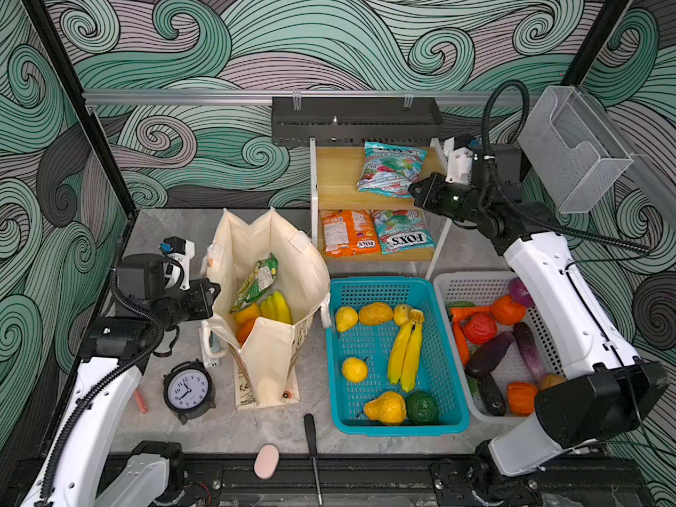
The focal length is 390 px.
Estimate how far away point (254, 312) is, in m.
0.942
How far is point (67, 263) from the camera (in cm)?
95.5
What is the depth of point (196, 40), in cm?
88.1
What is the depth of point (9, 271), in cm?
76.2
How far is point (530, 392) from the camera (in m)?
0.799
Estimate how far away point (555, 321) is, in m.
0.478
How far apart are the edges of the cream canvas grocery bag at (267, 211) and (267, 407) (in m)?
0.428
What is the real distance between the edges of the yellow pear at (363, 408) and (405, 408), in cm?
8.5
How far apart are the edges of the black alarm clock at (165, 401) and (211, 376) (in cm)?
10.8
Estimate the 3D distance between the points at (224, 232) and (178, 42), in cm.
46.0
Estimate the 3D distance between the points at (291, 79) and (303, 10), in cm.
16.0
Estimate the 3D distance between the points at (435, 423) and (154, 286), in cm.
63.0
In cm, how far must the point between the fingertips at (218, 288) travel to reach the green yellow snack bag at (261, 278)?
19.3
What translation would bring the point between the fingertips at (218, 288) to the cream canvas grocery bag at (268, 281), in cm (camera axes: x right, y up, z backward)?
8.3, -0.8, -19.6
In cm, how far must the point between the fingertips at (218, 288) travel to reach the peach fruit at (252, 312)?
20.2
